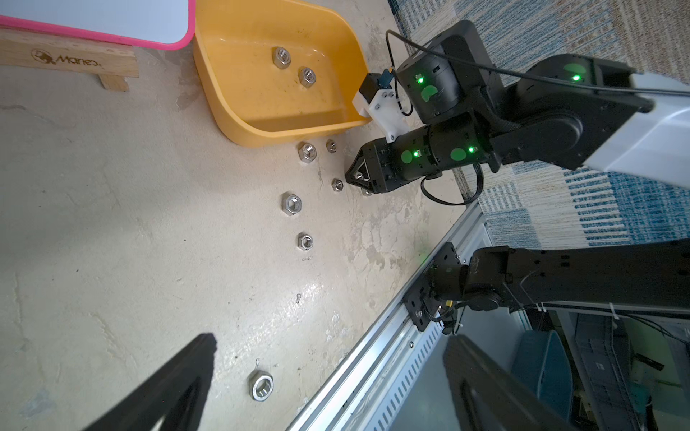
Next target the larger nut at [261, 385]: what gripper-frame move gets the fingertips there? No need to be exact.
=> About 0.08 m left, 0.20 m down and 0.09 m forward.
